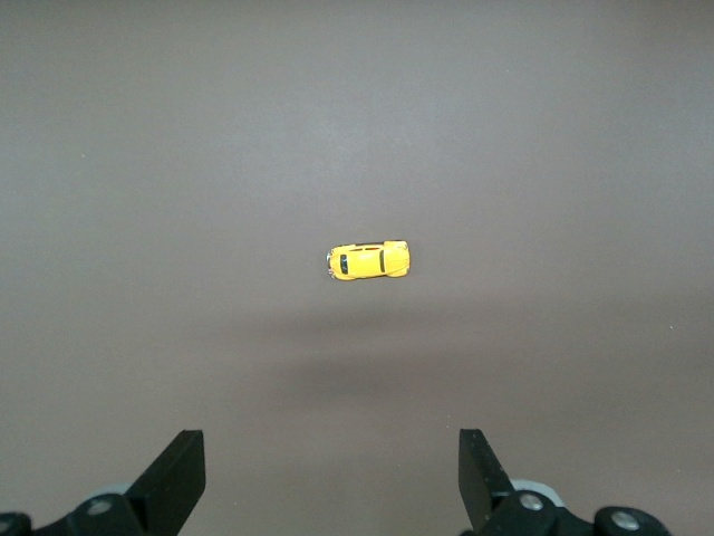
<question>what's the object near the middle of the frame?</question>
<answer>It's a small yellow toy car.</answer>
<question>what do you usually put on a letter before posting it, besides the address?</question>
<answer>A postage stamp</answer>
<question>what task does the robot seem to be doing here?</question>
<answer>Probably approaching a toy to pick it up</answer>
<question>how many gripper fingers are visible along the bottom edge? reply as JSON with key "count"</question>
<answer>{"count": 2}</answer>
<question>What's the distance from my viewpoint to the spot at pixel (258, 264)?</question>
<answer>23.3 inches</answer>
<question>At what distance from the camera does the spot at pixel (403, 245) appear?</question>
<answer>22.5 inches</answer>
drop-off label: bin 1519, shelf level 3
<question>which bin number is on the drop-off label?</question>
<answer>The drop-off label says bin 1519.</answer>
<question>What distance is the yellow beetle car seen at (368, 260) from the camera at?</question>
<answer>22.0 inches</answer>
<question>Let me check the distance from the yellow beetle car seen at (368, 260) to the spot at pixel (667, 252).</question>
<answer>16.4 inches</answer>
